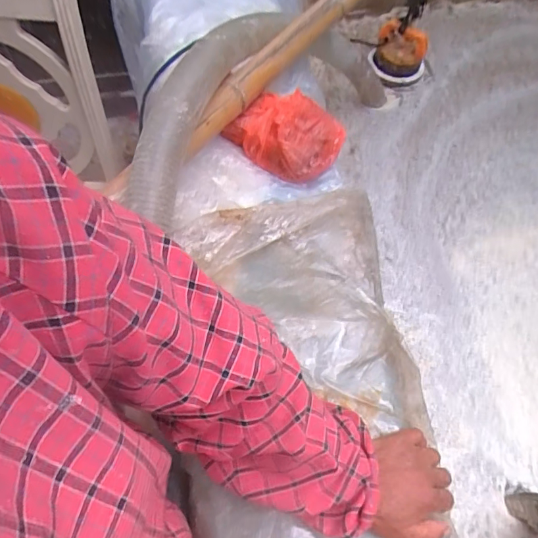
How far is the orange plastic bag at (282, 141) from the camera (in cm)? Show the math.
Edges: (251, 103), (328, 170)
Real size ≈ 14.5 cm
Apparent size = √((328 - 251)² + (170 - 103)²) = 102 px
Focal length ≈ 440 px
Depth = focal length × real size / apparent size = 440 × 14.5 / 102 = 62.5 cm
